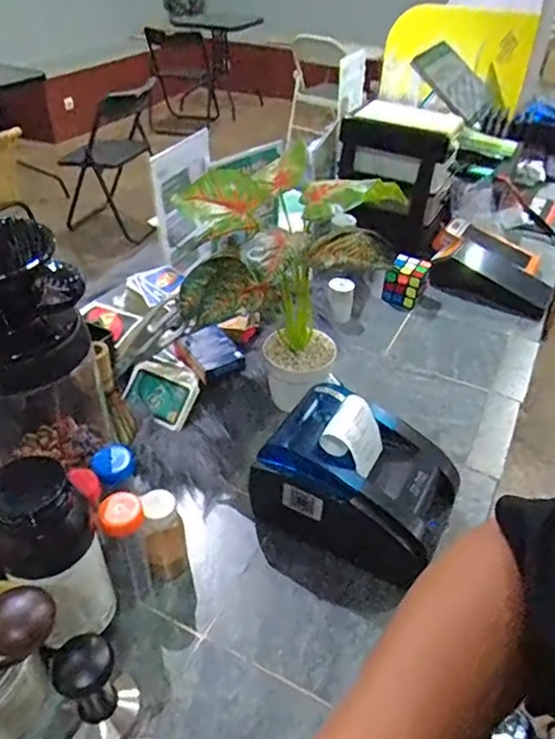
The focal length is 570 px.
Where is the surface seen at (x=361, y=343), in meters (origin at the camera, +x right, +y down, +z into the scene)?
(0.118, -0.036, 0.806)

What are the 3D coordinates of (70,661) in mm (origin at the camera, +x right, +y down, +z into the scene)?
(-141, 199, 391)

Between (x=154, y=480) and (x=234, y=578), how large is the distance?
136mm

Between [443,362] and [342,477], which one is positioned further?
[443,362]

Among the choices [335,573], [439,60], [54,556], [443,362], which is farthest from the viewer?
[439,60]

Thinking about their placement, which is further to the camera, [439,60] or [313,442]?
[439,60]

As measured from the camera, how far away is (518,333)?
85.4 cm

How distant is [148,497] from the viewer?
48.8 cm

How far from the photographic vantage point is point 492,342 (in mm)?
829

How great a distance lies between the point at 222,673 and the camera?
18.38 inches

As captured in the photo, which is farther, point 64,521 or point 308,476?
point 308,476

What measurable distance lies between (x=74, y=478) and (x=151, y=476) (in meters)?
0.131

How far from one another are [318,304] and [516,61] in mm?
1075

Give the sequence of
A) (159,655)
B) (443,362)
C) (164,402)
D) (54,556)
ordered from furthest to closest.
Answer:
(443,362), (164,402), (159,655), (54,556)

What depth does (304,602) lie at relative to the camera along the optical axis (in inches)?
20.33

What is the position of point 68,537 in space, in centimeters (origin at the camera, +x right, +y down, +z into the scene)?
(-14.8, 11.9, 40.5)

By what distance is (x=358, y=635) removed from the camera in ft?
1.612

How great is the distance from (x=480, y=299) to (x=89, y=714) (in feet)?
2.540

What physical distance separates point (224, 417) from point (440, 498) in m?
0.258

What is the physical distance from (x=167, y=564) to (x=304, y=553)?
12.9 cm

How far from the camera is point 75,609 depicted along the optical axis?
1.476ft

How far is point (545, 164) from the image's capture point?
128.8 centimetres

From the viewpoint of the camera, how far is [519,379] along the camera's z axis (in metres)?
0.766
